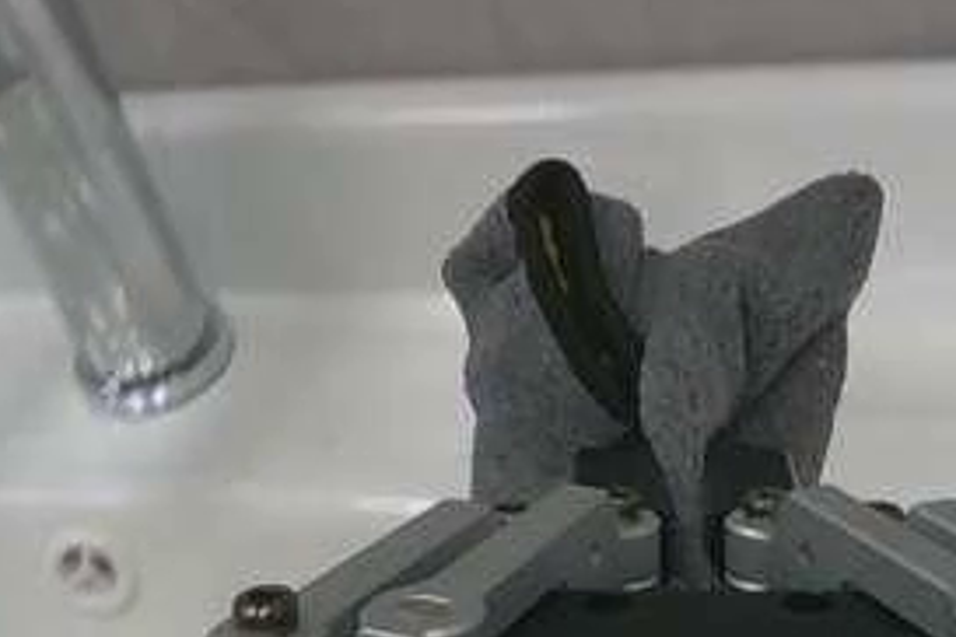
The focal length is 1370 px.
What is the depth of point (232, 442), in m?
0.40
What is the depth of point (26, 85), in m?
0.36
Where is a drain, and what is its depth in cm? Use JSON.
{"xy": [89, 568], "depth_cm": 39.7}
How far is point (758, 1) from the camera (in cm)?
40.3
